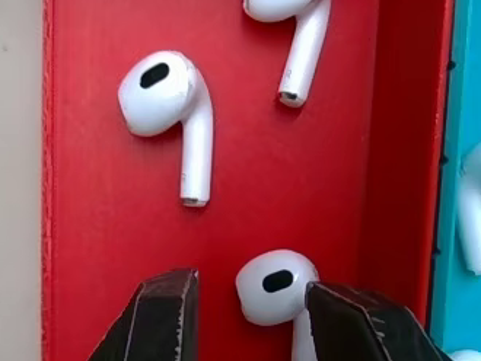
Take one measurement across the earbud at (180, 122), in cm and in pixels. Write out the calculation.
Actual size ≈ 2.7 cm
Edges: (137, 63), (210, 164)
Apparent size = sqrt((210 - 137)^2 + (164 - 63)^2) = 125 px
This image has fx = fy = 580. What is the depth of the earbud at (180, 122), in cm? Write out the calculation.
Depth = focal length * actual size / apparent size = 580 * 2.7 / 125 = 12.5 cm
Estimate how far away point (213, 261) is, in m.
0.134
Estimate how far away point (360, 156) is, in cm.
13.7
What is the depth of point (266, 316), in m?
0.129
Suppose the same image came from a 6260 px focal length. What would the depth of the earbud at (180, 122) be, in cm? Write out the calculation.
Depth = focal length * actual size / apparent size = 6260 * 2.7 / 125 = 135.2 cm
